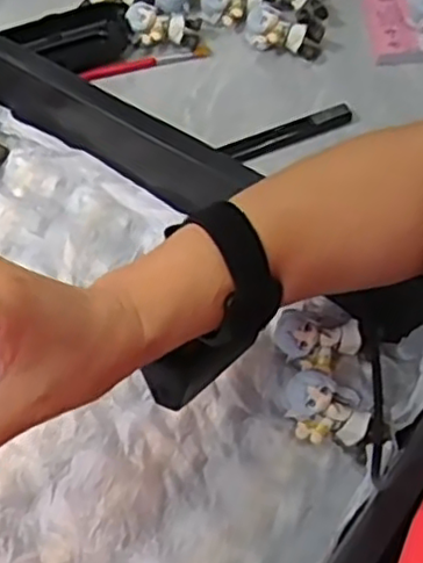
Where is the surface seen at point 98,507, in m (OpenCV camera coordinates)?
(-0.062, 0.125, 0.399)

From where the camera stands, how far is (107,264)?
49.0 cm

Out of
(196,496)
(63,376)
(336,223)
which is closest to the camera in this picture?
(63,376)

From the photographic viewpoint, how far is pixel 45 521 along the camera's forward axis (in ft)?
1.327

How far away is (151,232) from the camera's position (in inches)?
19.43

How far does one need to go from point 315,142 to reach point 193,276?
0.250m

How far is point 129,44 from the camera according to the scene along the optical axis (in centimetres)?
59.8

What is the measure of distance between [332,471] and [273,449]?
35 millimetres

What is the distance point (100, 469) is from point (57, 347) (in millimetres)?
144

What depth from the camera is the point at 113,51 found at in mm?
602

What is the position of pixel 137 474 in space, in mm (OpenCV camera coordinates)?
(-42, 109, 413)

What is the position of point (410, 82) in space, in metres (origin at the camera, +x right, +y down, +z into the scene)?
(0.146, -0.145, 0.567)

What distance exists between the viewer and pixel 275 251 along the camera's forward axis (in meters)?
0.360

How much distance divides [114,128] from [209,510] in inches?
9.99

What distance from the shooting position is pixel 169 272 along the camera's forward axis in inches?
13.30

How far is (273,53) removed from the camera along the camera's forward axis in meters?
0.577

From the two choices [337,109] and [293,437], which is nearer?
[293,437]

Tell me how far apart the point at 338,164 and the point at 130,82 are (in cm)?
27.3

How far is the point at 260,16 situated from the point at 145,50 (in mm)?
92

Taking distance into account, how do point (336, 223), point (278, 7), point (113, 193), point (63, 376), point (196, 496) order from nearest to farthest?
point (63, 376) → point (336, 223) → point (196, 496) → point (113, 193) → point (278, 7)

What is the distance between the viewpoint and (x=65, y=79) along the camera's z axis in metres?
0.487

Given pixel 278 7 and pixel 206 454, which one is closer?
pixel 206 454

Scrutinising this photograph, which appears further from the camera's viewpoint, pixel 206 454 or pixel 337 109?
pixel 337 109
